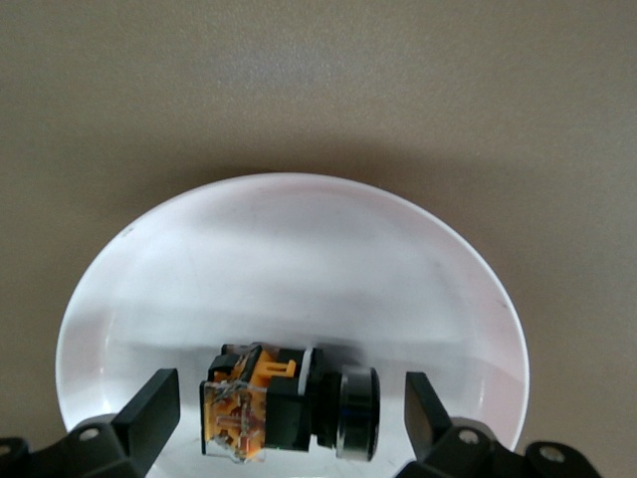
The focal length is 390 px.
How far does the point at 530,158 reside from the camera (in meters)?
0.144

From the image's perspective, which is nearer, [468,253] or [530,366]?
[468,253]

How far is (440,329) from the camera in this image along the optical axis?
160 millimetres

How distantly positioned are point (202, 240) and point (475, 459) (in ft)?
0.374

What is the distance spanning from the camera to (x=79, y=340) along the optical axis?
14.9 centimetres

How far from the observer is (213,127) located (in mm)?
141

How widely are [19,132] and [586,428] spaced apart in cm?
27.1

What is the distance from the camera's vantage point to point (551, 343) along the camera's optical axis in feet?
0.544

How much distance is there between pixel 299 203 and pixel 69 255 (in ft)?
0.318

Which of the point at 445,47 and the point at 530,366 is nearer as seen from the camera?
the point at 445,47

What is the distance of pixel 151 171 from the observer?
0.146 meters

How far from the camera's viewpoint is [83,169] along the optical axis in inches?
5.73

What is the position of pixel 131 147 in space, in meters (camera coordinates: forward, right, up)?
(0.143, -0.071, 0.035)

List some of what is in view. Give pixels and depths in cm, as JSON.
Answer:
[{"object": "orange switch", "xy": [284, 406], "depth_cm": 13.9}, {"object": "plate", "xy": [299, 250], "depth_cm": 15.1}]

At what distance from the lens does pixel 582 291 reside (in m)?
0.159

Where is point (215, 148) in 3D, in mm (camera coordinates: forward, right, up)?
(143, -39, 34)

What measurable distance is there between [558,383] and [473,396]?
0.138 ft

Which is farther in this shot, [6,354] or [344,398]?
[6,354]
